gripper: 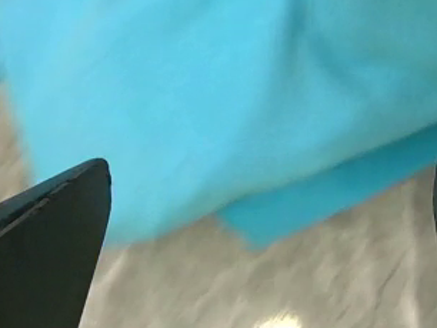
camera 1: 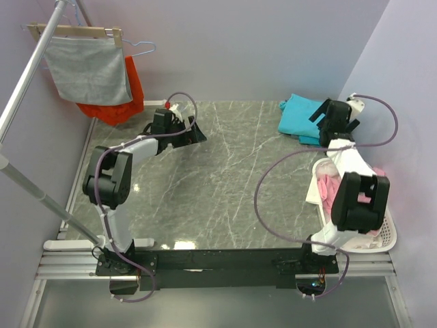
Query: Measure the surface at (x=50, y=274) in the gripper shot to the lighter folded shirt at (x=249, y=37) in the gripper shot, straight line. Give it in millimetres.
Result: 160 millimetres
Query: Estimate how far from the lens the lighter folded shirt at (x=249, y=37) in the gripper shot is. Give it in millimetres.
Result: 251 millimetres
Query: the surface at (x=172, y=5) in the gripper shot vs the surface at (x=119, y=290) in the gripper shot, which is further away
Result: the surface at (x=119, y=290) in the gripper shot
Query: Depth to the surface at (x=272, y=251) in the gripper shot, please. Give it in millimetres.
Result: 324 millimetres
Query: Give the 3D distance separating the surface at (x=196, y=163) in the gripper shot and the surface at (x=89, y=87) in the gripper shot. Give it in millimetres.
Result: 72 millimetres
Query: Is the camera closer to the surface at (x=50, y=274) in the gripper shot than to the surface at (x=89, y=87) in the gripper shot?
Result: yes
